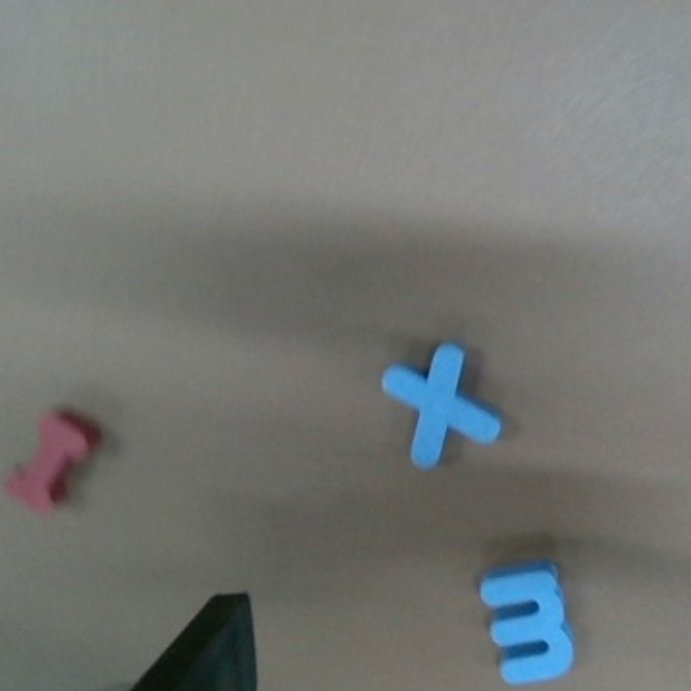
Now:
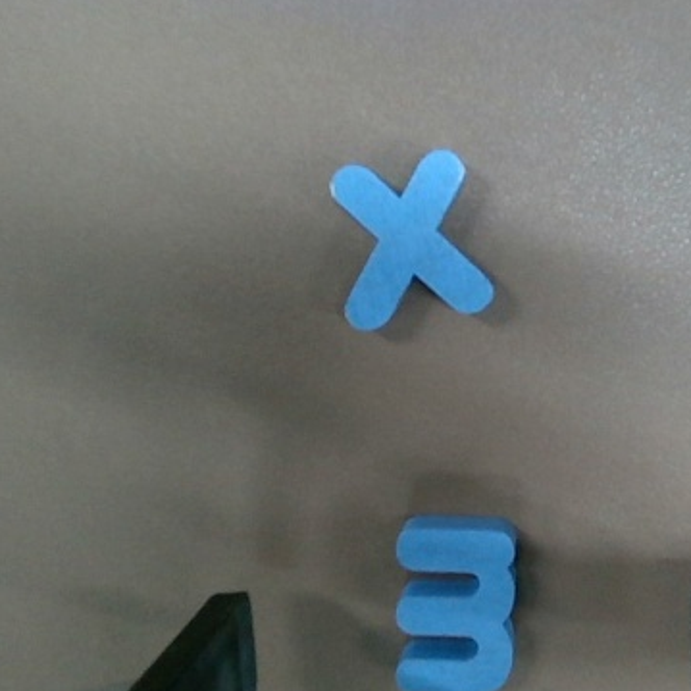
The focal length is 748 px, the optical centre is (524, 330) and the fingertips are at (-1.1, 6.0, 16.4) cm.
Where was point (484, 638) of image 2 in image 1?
[551, 639]
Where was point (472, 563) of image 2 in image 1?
[531, 593]
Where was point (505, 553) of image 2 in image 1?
[551, 584]
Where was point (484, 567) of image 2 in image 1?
[540, 595]
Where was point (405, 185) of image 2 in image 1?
[428, 371]
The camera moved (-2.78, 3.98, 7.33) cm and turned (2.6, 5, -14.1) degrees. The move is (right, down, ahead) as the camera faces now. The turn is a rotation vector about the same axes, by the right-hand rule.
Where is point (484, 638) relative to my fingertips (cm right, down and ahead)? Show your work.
Match in image 1: (551, 639)
Lens distortion: small
Without the rotation = (551, 639) rotated by (-2.6, -5, 14.1) degrees = (404, 670)
Shift in x = 404 - 484 = -80 px
Pixels from centre = 404 - 524 = -120 px
Depth = (focal length × move right - pixels from centre × move ahead) / shift = (748 × (-2.78) - (-120) × 7.33) / (-80) = (-2079.44 - (-879.6)) / (-80) = -1199.84 / (-80) = 15.0 cm
Right of the camera = (x - centre x) × depth / focal length = (484 - 524) × 15.0 / 748 = -0.8 cm
Down from the camera = (y - centre y) × depth / focal length = (638 - 330) × 15.0 / 748 = 6.2 cm
Offset = (right, down, depth) - fingertips = (-0.8, 6.2, 15.0) - (-1.1, 6.0, 16.4) = (0.3, 0.2, -1.4) cm
Between the fingers? yes
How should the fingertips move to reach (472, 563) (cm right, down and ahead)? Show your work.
Match in image 1: (531, 593)
Lens distortion: small
Without the rotation = (531, 593) rotated by (-2.6, -5, 14.1) degrees = (396, 619)
Shift in x = 396 - 472 = -76 px
Pixels from centre = 396 - 524 = -128 px
Depth = (focal length × move right - pixels from centre × move ahead) / shift = (748 × (-2.78) - (-128) × 7.33) / (-76) = (-2079.44 - (-938.24)) / (-76) = -1141.2 / (-76) = 15.0 cm
Right of the camera = (x - centre x) × depth / focal length = (472 - 524) × 15.0 / 748 = -1.0 cm
Down from the camera = (y - centre y) × depth / focal length = (563 - 330) × 15.0 / 748 = 4.7 cm
Offset = (right, down, depth) - fingertips = (-1.0, 4.7, 15.0) - (-1.1, 6.0, 16.4) = (0.1, -1.3, -1.4) cm
Between the fingers? maybe
